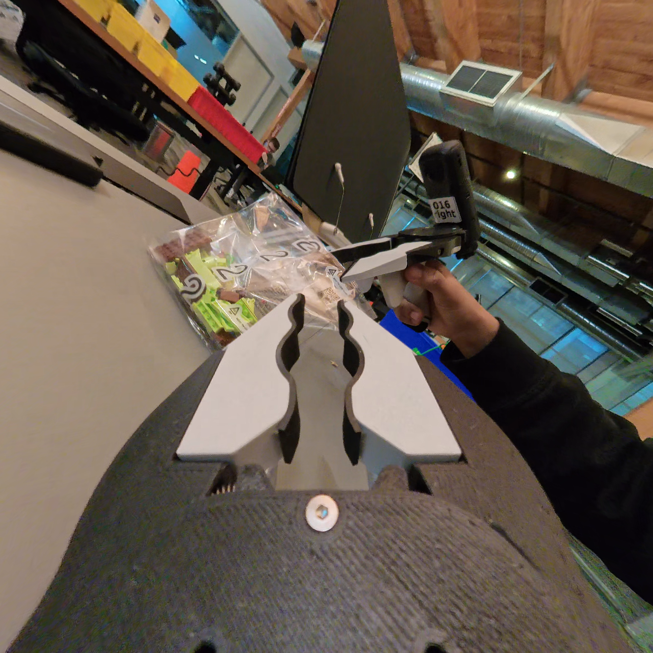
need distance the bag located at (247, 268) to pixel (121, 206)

7.7 inches

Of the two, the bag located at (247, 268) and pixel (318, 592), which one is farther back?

the bag located at (247, 268)

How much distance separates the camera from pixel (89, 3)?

38.7 inches

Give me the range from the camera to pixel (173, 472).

2.4 inches

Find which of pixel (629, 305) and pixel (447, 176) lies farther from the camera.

pixel (629, 305)

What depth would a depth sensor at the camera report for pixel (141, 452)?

2.5 inches

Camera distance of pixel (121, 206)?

12.3 inches

